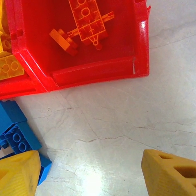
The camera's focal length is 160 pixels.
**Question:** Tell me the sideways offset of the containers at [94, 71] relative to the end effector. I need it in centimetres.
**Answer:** Right 0.5 centimeters

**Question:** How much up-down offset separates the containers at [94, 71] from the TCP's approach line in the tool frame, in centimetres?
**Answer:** Up 2.3 centimeters

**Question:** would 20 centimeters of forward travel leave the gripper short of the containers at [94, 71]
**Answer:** No

